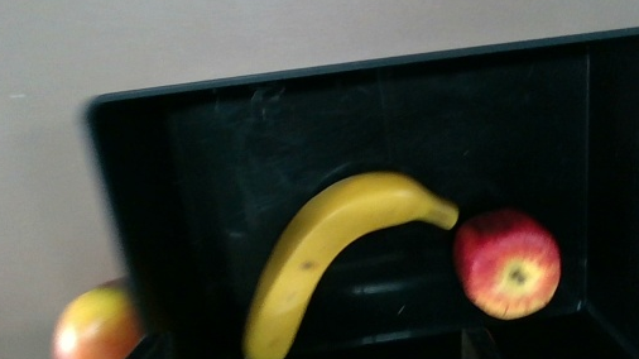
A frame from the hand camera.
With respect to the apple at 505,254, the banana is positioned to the left in the frame.
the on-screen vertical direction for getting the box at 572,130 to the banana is down
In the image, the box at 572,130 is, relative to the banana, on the right.
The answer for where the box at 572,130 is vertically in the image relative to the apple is up.
